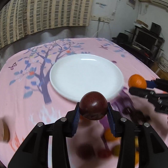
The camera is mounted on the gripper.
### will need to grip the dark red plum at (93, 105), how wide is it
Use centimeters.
3.7

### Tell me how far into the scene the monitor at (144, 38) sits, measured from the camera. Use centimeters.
104.8

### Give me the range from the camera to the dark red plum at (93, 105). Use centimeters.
9.3

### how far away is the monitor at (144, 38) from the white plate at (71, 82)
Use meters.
1.539

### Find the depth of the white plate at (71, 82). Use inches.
10.0

